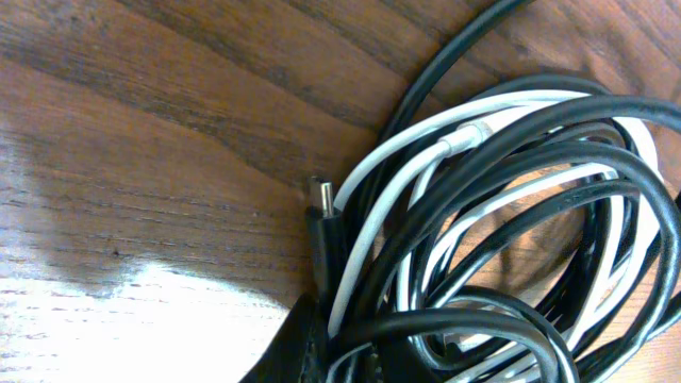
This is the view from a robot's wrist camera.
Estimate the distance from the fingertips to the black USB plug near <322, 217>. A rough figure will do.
3 cm from the fingertips.
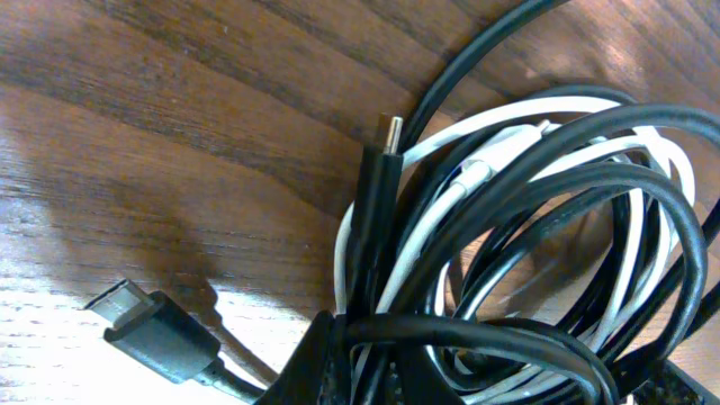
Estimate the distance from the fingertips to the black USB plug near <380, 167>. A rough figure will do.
5 cm from the fingertips.
